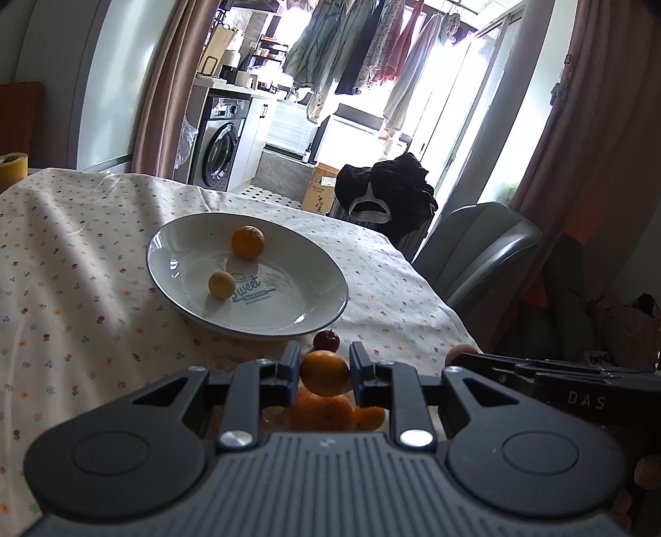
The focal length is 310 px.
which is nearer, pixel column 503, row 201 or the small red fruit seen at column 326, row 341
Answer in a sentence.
The nearer one is the small red fruit seen at column 326, row 341.
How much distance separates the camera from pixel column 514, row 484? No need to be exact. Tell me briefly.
39 millimetres.
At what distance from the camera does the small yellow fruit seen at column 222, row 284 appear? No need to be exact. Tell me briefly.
Approximately 273 millimetres.
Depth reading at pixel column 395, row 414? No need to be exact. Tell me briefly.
Estimated at 70 millimetres.
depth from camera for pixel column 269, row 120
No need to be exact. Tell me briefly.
2413 millimetres or so.
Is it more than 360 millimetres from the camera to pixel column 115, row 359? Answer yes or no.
No
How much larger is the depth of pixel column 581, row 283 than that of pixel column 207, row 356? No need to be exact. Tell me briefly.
Around 873 millimetres deeper.
